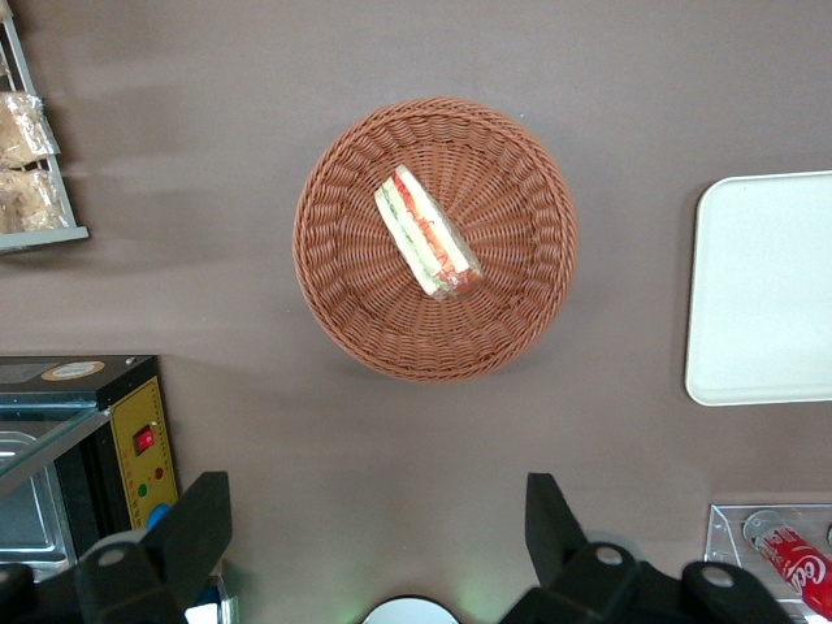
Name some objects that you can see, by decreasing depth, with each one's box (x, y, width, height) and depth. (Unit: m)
1. white tray: [686, 172, 146, 234]; 0.584 m
2. red soda bottle: [742, 510, 90, 110]; 0.572 m
3. brown wicker basket: [294, 98, 283, 284]; 0.545 m
4. packaged bread: [0, 169, 68, 64]; 0.534 m
5. black toaster oven: [0, 355, 178, 225]; 0.506 m
6. packaged bread: [374, 165, 110, 135]; 0.456 m

